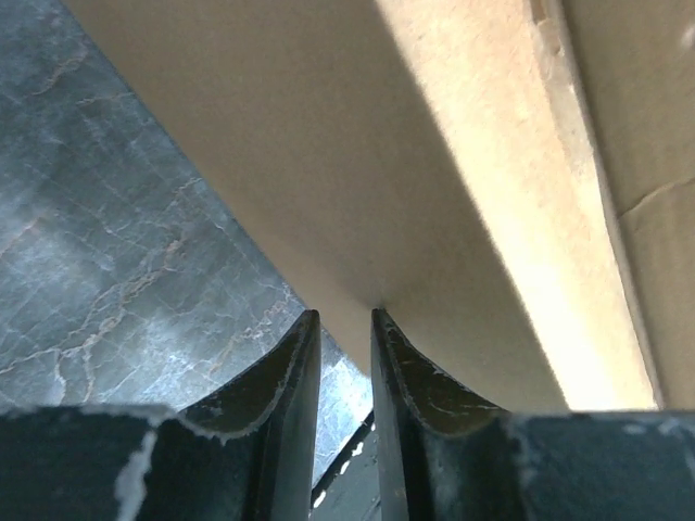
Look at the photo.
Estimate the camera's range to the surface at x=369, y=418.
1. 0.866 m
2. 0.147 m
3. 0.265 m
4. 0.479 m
3. 0.265 m
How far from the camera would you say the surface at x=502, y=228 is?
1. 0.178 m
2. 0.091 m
2. 0.091 m
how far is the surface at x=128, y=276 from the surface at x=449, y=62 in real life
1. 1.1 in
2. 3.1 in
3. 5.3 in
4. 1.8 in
3. 5.3 in
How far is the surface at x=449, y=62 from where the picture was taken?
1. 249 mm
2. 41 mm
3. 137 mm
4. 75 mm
4. 75 mm
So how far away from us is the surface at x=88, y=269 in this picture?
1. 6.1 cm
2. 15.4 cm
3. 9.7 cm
2. 15.4 cm
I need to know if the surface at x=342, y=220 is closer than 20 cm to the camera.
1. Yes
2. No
1. Yes
